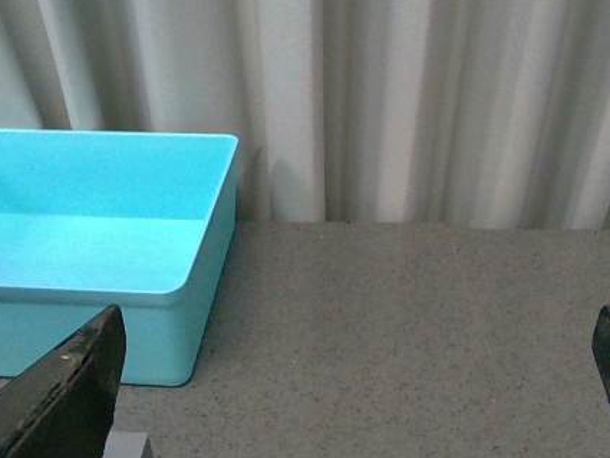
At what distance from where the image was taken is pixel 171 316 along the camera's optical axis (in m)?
0.383

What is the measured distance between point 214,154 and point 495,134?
29.2 cm

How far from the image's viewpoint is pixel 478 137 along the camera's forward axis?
0.608 meters

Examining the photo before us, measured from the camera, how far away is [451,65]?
56.4 cm

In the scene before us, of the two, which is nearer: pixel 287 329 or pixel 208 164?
pixel 287 329

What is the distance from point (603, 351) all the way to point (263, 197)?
1.863ft

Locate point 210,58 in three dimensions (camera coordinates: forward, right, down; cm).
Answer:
(55.4, -9.4, -16.9)

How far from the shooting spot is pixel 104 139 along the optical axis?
0.572 metres

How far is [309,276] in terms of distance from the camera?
54.4cm

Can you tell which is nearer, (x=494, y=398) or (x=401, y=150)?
(x=494, y=398)

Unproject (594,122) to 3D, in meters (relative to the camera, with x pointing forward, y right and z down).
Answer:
(0.579, 0.298, -0.109)

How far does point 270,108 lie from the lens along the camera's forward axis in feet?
1.869

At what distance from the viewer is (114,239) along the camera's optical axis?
0.587 metres

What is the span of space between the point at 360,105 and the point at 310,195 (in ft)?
0.358

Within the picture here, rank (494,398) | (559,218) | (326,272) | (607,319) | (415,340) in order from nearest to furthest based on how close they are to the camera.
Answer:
1. (607,319)
2. (494,398)
3. (415,340)
4. (326,272)
5. (559,218)

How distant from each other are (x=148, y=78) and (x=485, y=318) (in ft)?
1.272

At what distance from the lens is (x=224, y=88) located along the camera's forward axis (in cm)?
57.6

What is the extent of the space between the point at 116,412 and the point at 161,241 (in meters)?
0.207

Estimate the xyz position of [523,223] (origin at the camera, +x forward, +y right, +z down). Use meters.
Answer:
(0.651, 0.248, -0.007)

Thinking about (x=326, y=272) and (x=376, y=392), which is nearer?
(x=376, y=392)

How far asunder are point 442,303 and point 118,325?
44.4 cm

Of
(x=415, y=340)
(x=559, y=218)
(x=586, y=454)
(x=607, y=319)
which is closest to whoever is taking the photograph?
(x=607, y=319)

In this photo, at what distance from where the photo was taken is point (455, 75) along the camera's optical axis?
0.574 metres
